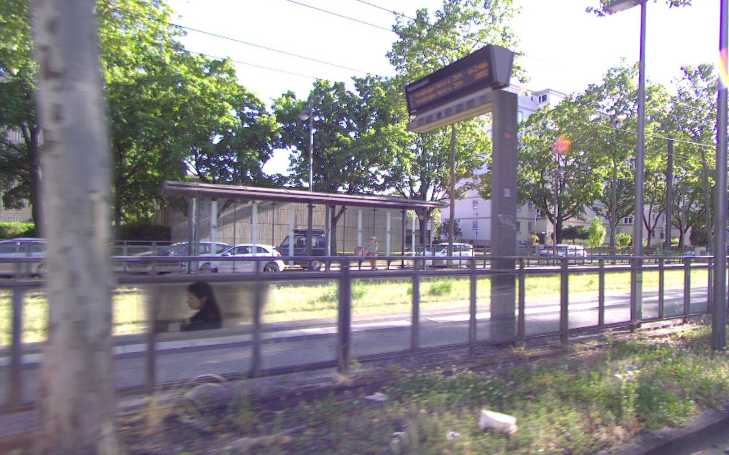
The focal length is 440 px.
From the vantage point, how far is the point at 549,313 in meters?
6.37

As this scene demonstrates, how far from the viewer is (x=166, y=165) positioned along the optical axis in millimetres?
29557

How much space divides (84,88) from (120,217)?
113 ft

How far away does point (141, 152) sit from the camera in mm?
31417

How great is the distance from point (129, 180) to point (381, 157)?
60.1 ft

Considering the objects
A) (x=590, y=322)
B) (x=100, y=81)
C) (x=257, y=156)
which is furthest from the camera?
(x=257, y=156)

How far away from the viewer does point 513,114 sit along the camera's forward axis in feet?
16.0

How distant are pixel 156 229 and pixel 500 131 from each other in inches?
1373

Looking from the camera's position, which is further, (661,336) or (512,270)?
(661,336)

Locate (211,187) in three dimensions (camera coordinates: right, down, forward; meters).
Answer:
(-4.30, -1.09, 12.50)

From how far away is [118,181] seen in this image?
31.7 metres

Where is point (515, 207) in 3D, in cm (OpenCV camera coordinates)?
(166, -21, 482)

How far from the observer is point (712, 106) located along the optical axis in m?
5.24

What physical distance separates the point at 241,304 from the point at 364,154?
62.7 ft

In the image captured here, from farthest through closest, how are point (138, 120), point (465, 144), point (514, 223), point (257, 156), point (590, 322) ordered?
point (465, 144) > point (257, 156) > point (138, 120) > point (590, 322) > point (514, 223)

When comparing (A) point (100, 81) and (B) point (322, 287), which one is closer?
(A) point (100, 81)

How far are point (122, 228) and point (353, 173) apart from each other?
62.8 ft

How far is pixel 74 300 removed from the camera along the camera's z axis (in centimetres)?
878

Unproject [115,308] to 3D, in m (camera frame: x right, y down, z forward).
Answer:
(-4.32, 1.36, 7.72)

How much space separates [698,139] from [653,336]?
105ft

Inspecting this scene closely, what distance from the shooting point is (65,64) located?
1.99 metres

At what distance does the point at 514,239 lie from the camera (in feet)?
15.9

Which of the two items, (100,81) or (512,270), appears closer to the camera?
(100,81)
